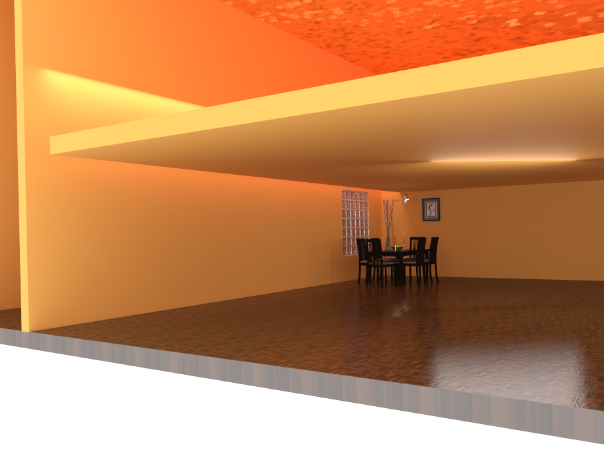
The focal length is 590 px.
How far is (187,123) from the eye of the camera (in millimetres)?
4545

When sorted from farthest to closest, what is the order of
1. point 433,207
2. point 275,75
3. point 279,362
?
point 433,207
point 275,75
point 279,362

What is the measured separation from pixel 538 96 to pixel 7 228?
22.1 feet

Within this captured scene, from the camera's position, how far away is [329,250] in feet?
34.8

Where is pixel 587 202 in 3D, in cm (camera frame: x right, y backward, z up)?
(492, -1029, 42)

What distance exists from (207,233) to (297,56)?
3.72 m

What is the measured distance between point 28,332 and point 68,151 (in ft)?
6.13

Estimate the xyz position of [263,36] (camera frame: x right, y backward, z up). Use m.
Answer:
(-0.60, -9.10, 2.92)

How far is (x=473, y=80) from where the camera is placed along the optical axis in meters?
3.33

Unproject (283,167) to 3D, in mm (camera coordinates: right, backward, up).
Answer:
(-230, -7137, 715)

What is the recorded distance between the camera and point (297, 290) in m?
9.51

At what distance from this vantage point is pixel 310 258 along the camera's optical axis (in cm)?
1008

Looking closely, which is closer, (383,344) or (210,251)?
(383,344)

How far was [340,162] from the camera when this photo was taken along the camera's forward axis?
673 cm

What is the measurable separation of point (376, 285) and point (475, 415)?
6.76 meters

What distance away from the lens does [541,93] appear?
11.5 ft

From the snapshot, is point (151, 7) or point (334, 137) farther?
point (151, 7)

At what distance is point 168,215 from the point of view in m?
7.36

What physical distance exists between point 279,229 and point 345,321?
3.49 meters

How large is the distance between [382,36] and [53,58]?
5726 millimetres

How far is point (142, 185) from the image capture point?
7.01 meters

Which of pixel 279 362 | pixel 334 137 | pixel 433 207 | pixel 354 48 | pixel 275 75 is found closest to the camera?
pixel 279 362

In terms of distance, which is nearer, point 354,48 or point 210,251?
point 210,251
